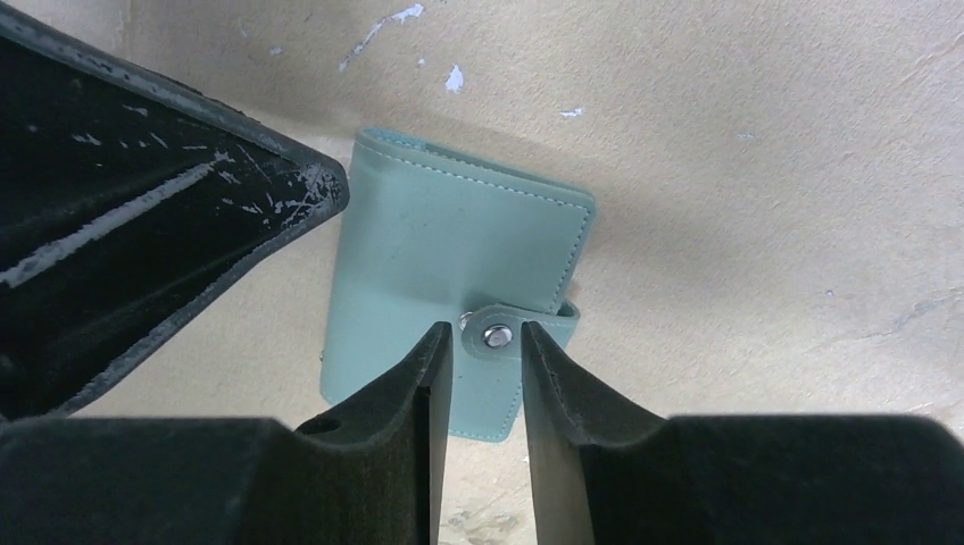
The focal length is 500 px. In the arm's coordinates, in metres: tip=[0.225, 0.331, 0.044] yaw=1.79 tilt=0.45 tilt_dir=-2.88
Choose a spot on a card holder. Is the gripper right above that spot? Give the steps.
Card holder: at (463, 235)
Where the gripper would land: (487, 315)
Offset right in the picture ≈ -0.006 m
Offset up in the picture ≈ 0.026 m
Picture right, in the arm's axes = (cos(yaw), sin(yaw)) = (cos(1.79), sin(1.79)) = (-0.217, 0.976)
Picture up, in the arm's axes = (-sin(yaw), cos(yaw)) = (-0.976, -0.217)
Move = offset right · picture right + offset up · picture up = -0.006 · (-0.217, 0.976) + 0.026 · (-0.976, -0.217) = (-0.024, -0.011) m
New position = tip + move = (0.225, 0.331) + (-0.024, -0.011) = (0.201, 0.320) m
Distance to move = √((-0.024)² + (-0.011)²) = 0.026 m
Lined up (within 0.02 m)? 0.026 ≥ 0.02, so no
